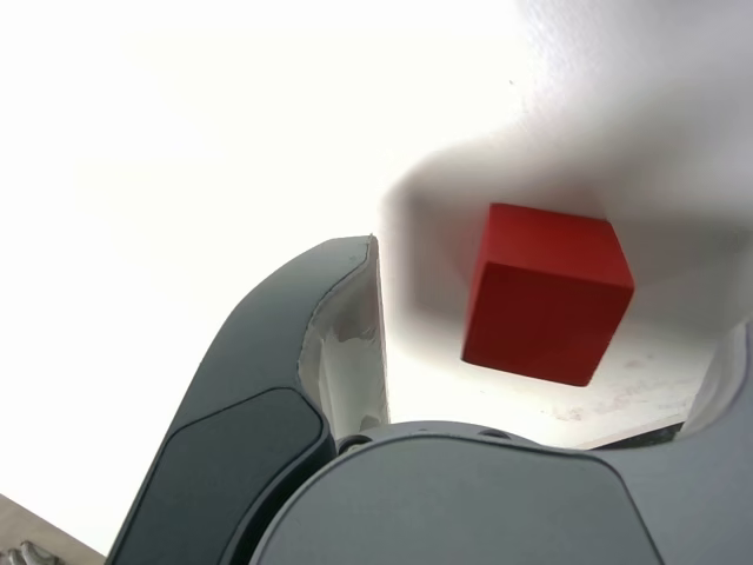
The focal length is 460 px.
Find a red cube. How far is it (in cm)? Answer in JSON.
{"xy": [553, 281], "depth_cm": 12.5}
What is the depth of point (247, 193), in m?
0.177
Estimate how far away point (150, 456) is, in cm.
32.7
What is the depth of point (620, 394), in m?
0.193
